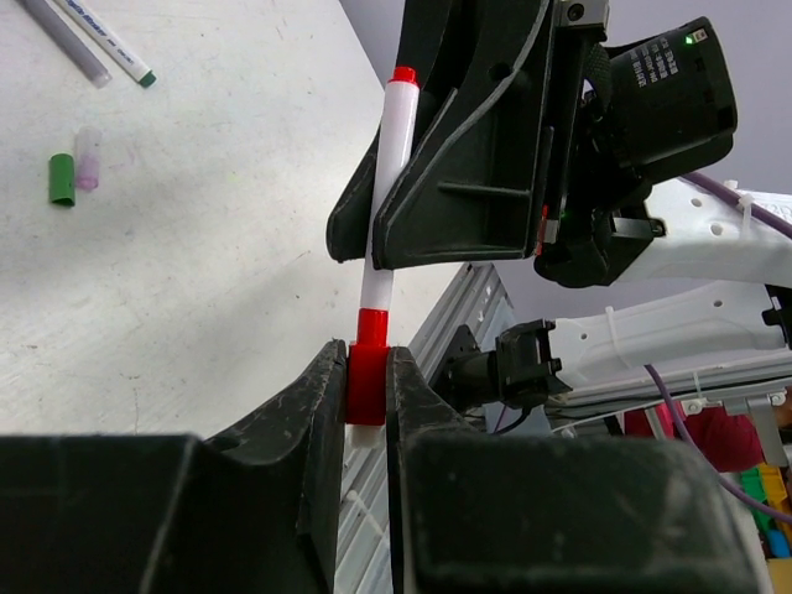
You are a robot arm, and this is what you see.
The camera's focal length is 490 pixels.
Is the tool tip left of the green cap at x=62, y=163? (Y/N)
Answer:
N
Determine the axial distance between the fingertips and the green cap at x=62, y=163. I need it in inches. Digits only.
Answer:
6
What distance is the red cap at x=402, y=73 from the robot's fingertips (inches)? Digits only.
Answer:
3
how much do we shift the wrist sideways to center the fingers on the pen at x=58, y=31
I need it in inches. Digits only. Use signs: + is right.
Answer:
-8
From where this photo was taken, how far away is the pen at x=58, y=31 (inches)? Digits only.
Answer:
12
